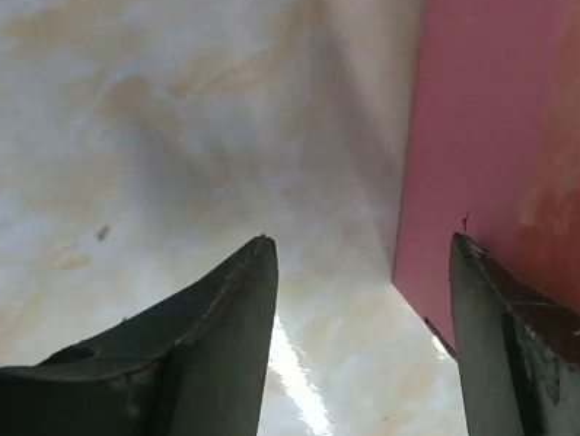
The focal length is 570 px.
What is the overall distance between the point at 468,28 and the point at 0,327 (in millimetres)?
139

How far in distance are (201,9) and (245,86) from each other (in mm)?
22

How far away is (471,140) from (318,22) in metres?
0.049

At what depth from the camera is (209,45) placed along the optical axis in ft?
0.451

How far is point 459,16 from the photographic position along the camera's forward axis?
0.135 metres

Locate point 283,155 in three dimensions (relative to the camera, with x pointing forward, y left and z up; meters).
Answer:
(0.158, 0.002, 0.017)

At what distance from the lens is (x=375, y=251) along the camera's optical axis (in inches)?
7.35

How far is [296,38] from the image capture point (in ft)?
0.470

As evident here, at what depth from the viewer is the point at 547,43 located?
4.20 inches

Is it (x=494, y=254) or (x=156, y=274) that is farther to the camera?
(x=156, y=274)

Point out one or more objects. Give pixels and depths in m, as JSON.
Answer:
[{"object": "box", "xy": [541, 89], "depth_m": 0.111}]

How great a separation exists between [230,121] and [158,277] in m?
0.048

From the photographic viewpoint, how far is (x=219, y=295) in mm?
104

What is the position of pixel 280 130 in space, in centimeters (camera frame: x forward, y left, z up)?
(15.4, 0.2, 2.4)

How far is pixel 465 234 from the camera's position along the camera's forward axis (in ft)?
0.484

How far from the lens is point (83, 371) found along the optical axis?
0.068 metres

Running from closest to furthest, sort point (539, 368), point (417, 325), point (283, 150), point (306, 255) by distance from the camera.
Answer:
point (539, 368), point (283, 150), point (306, 255), point (417, 325)

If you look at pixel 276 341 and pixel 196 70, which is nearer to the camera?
pixel 196 70
